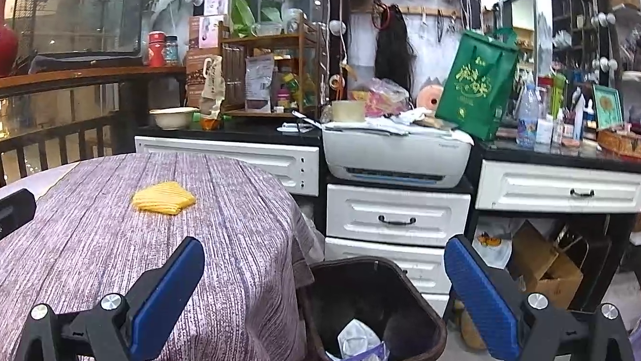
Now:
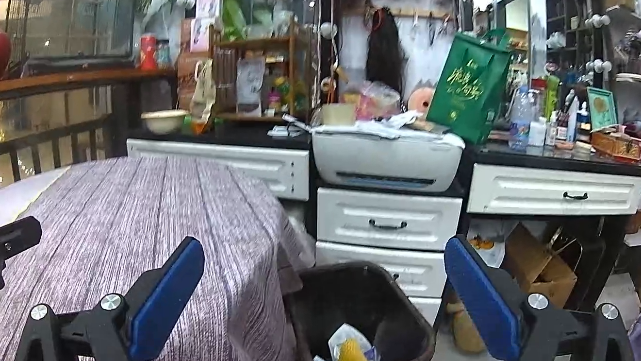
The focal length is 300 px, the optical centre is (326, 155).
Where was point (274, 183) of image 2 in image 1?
[284, 179]
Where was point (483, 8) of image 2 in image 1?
[489, 7]
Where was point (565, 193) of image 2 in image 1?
[572, 190]
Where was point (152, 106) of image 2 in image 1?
[160, 103]
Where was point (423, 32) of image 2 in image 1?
[431, 30]
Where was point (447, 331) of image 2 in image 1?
[454, 328]
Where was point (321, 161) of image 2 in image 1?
[331, 157]
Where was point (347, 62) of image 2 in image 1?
[356, 59]
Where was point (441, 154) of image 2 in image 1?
[450, 150]
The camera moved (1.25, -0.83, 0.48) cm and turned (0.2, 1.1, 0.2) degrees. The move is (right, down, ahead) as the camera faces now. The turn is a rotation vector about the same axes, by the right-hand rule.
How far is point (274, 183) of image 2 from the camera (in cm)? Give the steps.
Same point in image 1: (284, 179)
Lens distortion: small
Corrected for the turn = (284, 179) rotated by (-0.2, -1.1, -0.2) degrees = (278, 180)
Parallax in x = 278 - 274 = 4 px, too small to triangulate
Estimated depth ≈ 92.1 cm
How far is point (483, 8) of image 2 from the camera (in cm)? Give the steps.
Same point in image 1: (489, 7)
Lens distortion: too large to triangulate
Estimated depth ≈ 100.6 cm
